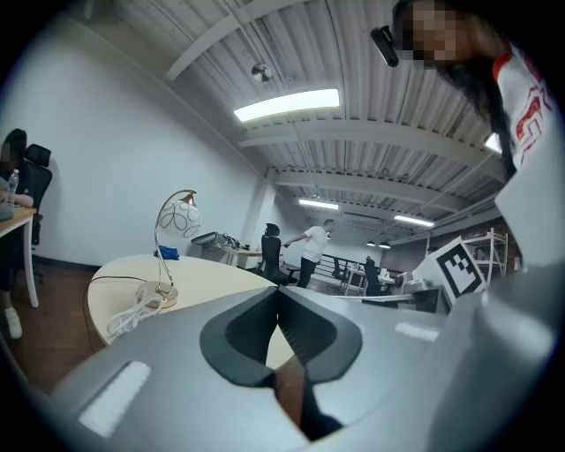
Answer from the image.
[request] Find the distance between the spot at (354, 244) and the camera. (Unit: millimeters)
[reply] 4452 mm
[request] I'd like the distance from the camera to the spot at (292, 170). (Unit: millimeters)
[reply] 3272 mm
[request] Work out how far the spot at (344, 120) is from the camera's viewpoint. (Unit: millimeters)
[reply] 1451 mm
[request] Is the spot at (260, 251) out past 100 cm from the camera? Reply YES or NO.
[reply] YES
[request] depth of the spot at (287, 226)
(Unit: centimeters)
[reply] 478.2 cm
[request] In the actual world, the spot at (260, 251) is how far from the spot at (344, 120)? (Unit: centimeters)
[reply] 241.7 cm
